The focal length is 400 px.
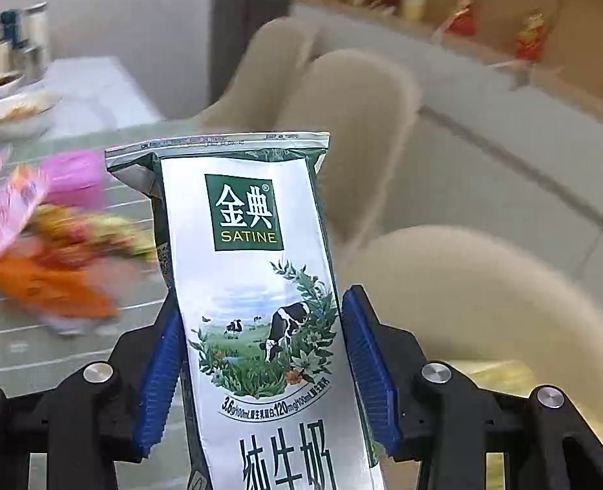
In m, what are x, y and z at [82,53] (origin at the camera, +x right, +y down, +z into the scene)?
(-1.140, -0.983, 1.680)

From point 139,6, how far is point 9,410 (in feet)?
7.240

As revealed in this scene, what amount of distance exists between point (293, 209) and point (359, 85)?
875 millimetres

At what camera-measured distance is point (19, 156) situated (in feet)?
1.863

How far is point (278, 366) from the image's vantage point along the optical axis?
106mm

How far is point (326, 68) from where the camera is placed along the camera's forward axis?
3.194 feet

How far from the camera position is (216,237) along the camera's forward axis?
0.115m

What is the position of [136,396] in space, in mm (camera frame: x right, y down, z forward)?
(-33, 32, 73)

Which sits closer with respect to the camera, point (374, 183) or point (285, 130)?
point (374, 183)

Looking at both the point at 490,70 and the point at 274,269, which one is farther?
the point at 490,70

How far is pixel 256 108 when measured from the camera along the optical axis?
1.343 metres

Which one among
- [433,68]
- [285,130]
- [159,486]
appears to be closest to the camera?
[159,486]

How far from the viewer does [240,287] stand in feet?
0.367

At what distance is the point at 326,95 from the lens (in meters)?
0.975

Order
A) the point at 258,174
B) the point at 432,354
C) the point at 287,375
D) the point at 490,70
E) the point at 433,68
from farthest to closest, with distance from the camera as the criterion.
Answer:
the point at 433,68, the point at 490,70, the point at 432,354, the point at 258,174, the point at 287,375

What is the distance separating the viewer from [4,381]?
28.0cm

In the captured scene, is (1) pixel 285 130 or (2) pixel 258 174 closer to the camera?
(2) pixel 258 174

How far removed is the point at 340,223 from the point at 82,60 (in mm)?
983

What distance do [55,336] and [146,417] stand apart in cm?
34.3

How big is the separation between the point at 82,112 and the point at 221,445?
2.823ft

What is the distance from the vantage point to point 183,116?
7.342ft

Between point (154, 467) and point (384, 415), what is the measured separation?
0.857 feet

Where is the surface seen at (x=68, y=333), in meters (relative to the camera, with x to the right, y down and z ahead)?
(-0.226, 0.094, 0.339)
